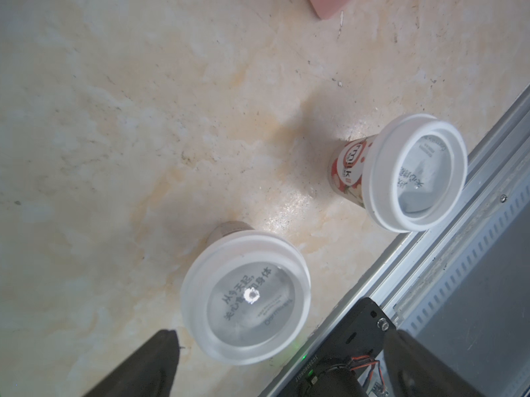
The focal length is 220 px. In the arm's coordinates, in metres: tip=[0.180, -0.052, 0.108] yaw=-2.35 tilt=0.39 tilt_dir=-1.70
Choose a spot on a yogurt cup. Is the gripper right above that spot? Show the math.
Yogurt cup: at (246, 296)
Going straight down, the gripper lands at: (257, 294)
Gap right in the picture ≈ -0.006 m
Gap up in the picture ≈ 0.000 m
Picture right, in the arm's axes = (cos(yaw), sin(yaw)) = (cos(-2.35), sin(-2.35)) = (-0.703, -0.711)
Picture up, in the arm's axes = (-sin(yaw), cos(yaw)) = (0.711, -0.703)
Move = gap right × picture right + gap up × picture up = -0.006 × (-0.703, -0.711) + 0.000 × (0.711, -0.703) = (0.004, 0.004) m
Goal = tip + move = (0.180, -0.052) + (0.004, 0.004) = (0.184, -0.048) m
Distance to move = √(0.004² + 0.004²) = 0.006 m
Lined up (within 0.02 m)? 0.006 < 0.02, so yes
